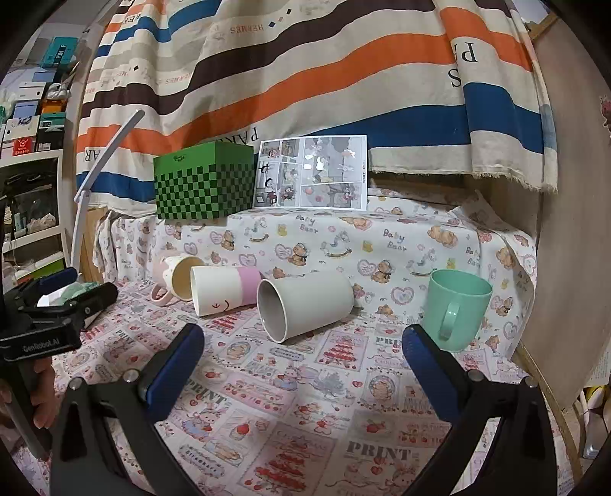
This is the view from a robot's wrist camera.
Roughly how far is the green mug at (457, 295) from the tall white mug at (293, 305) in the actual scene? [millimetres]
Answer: 187 millimetres.
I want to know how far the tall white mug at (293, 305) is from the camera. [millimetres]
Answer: 264 millimetres.
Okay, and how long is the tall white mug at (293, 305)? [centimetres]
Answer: 13.4 centimetres.
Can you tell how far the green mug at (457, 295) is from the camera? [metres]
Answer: 0.217 metres.
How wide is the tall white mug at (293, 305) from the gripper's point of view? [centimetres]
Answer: 6.9 centimetres.
